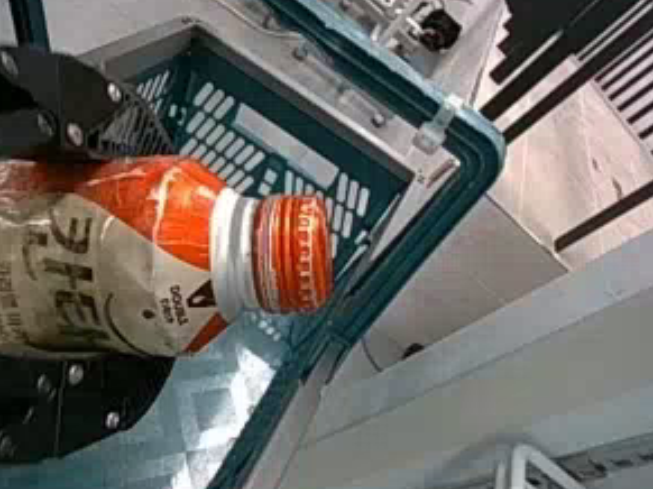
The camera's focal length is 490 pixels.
Question: Estimate the camera's range to the bottle seen at (97, 263).
Answer: Approximately 14.2 cm.

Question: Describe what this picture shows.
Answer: A black gripper holds an orange-capped bottle with a beige label over a teal plastic basket, with railings in the background.

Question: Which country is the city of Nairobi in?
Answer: Kenya

Question: Could you estimate how far the surface at (52, 86) is from the camera?
Answer: It's roughly 13.1 cm from the lens.

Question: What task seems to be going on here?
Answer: The gripper seems to be moving a bottle into or out of a basket.

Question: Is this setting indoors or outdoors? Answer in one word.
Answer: Indoors

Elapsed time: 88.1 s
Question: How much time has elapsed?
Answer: 88.1 seconds

